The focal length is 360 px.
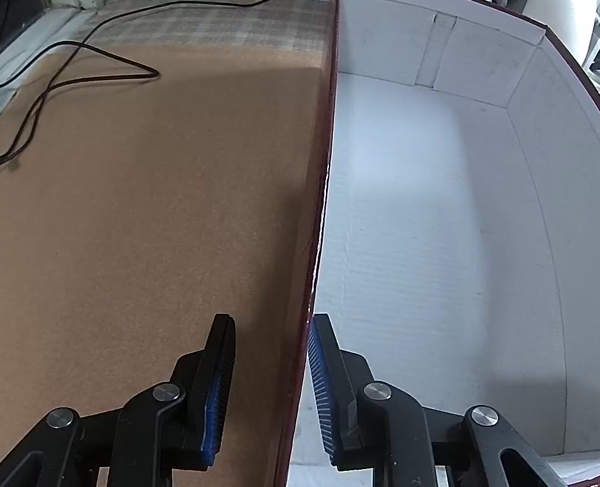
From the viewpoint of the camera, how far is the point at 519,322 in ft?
0.628

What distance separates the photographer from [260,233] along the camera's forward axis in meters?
0.208

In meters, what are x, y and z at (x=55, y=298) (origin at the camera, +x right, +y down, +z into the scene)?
(-0.146, 0.034, 0.176)

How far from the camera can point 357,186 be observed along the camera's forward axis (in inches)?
8.98

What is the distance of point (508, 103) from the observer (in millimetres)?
285

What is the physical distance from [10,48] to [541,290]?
0.583 m

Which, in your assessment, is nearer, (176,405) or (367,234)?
(176,405)

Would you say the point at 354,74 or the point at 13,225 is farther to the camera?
the point at 354,74

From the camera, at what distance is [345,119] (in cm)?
25.9

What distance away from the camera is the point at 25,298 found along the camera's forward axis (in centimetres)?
17.3

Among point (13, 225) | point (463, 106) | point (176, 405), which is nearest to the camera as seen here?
point (176, 405)

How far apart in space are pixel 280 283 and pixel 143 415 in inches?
5.07

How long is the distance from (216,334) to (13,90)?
0.381 m

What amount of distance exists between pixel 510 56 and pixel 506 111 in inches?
2.46

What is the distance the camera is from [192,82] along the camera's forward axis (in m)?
0.273

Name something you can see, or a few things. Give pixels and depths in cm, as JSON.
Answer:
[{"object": "box", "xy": [481, 208], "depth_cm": 23.0}]

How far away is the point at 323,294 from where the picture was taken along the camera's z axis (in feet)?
0.630

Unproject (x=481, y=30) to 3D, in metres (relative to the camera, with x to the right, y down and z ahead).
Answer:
(0.154, -0.173, 0.227)
